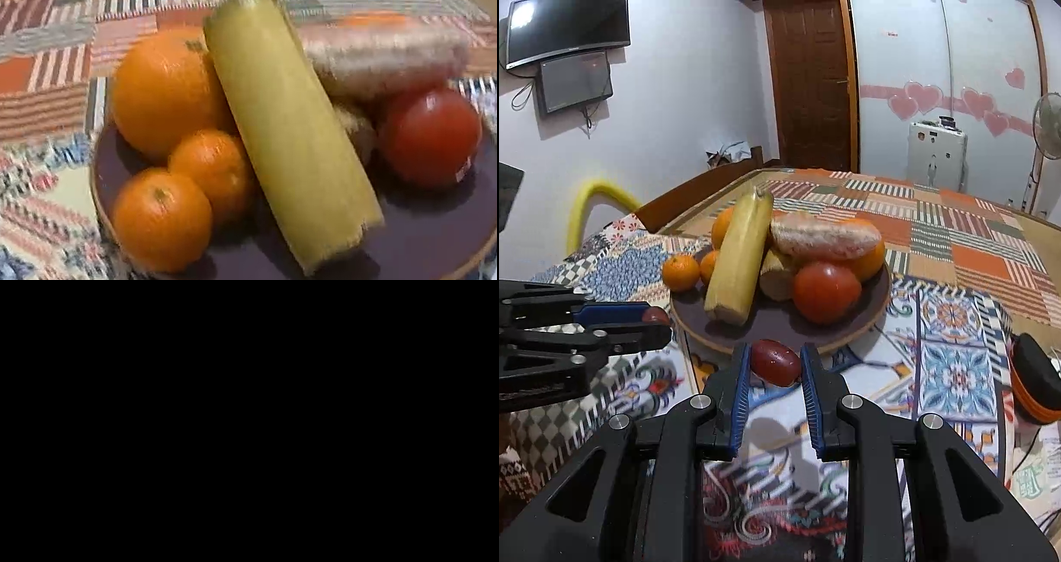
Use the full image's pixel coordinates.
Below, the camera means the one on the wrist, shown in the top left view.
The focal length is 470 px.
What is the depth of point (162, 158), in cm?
20.4
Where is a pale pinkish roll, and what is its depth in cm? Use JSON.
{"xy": [384, 55], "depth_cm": 18.6}
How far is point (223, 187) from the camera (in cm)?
17.5
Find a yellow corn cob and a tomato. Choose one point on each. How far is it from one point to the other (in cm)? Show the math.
Yellow corn cob: at (293, 139), depth ≈ 16.2 cm
Tomato: at (430, 139), depth ≈ 19.4 cm
Offset across the image ≈ 5.7 cm
Depth offset = 19.4 - 16.2 = 3.2 cm
Distance = √(offset across the image² + depth offset²) = √(5.7² + 3.2²) = 6.5 cm
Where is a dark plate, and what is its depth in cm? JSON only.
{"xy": [455, 271], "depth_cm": 16.9}
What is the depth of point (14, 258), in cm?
18.6
